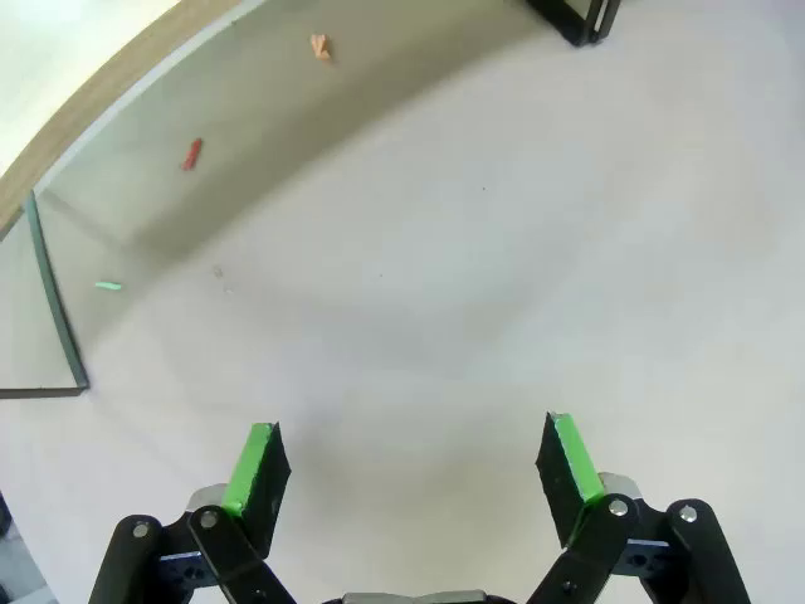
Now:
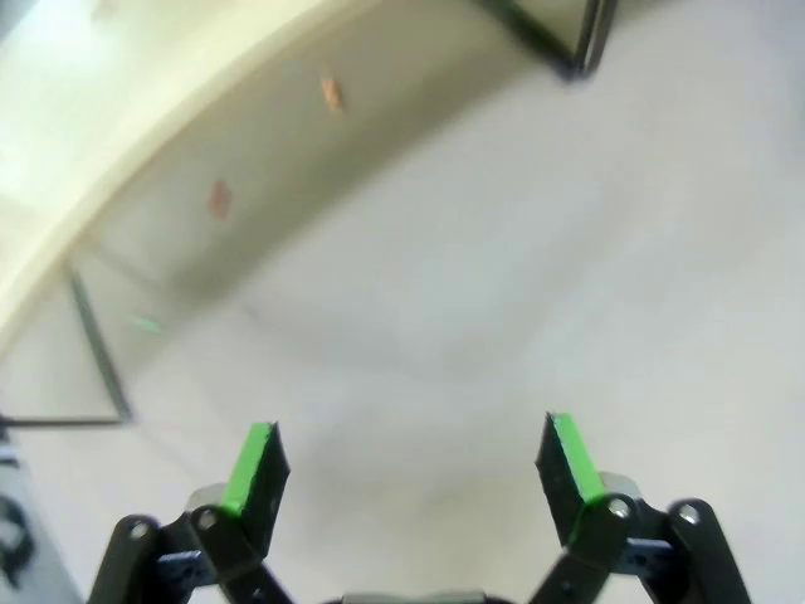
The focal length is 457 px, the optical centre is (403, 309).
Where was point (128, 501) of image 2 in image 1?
[90, 481]
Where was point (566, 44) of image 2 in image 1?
[576, 9]
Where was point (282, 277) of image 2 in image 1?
[256, 239]
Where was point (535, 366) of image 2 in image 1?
[529, 348]
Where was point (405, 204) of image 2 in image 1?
[395, 165]
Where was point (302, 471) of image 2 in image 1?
hidden
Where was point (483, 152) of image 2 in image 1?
[482, 115]
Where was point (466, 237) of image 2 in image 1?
[459, 203]
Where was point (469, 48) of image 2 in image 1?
[472, 7]
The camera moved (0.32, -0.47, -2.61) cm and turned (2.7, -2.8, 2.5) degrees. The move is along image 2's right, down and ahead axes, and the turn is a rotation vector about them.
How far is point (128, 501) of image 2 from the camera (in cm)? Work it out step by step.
Same point in image 1: (90, 481)
Lens distortion: too large to triangulate
Depth ≈ 30.6 cm
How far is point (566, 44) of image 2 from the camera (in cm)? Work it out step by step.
Same point in image 1: (576, 9)
Lens distortion: too large to triangulate
Depth ≈ 28.9 cm
